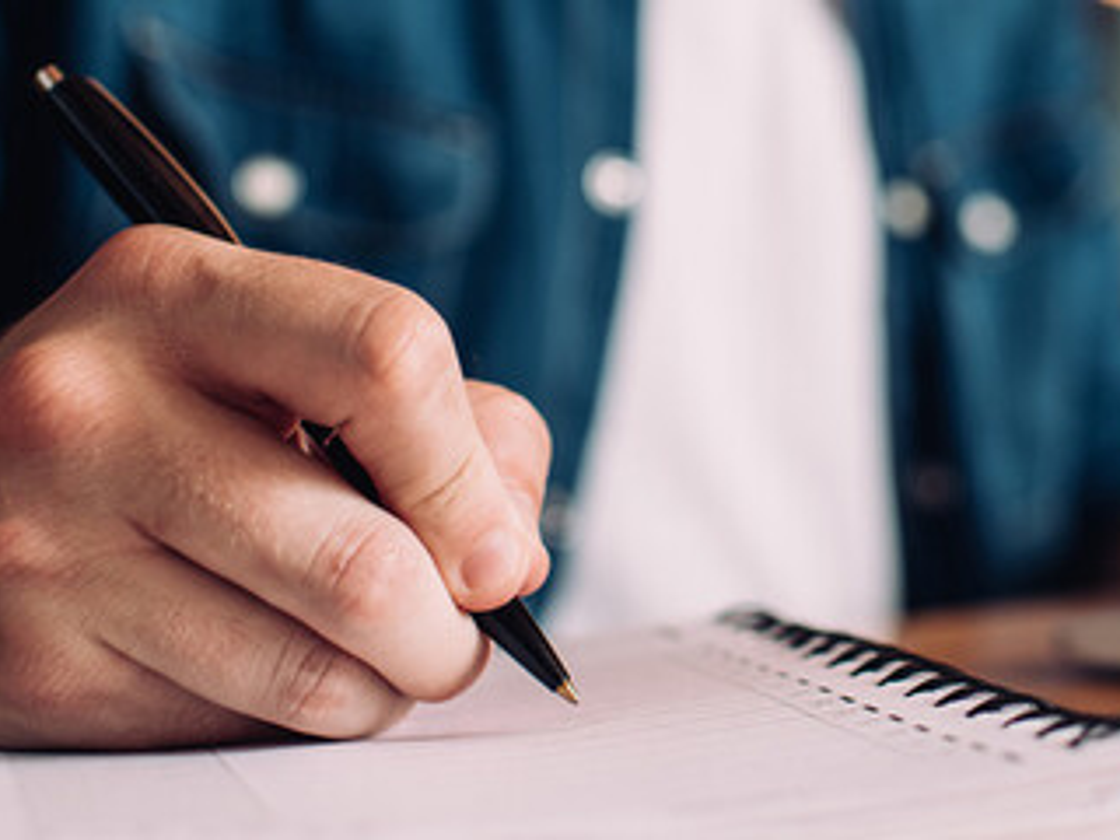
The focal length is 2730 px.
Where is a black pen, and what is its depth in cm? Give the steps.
Location: (194, 211)
Edge pixels: (54, 64), (572, 701)
Span in the image = √((572 − 54)² + (701 − 64)²) = 821 px
Physical span ≈ 12.9 cm
Distance from the camera = focal length × physical span ÷ span in the image = 2730 × 12.9 ÷ 821 = 42.9 cm
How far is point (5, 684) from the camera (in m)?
0.408
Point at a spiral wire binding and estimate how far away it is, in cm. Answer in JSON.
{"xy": [932, 680], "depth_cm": 42.0}
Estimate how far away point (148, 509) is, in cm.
39.6
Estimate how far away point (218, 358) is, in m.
0.395
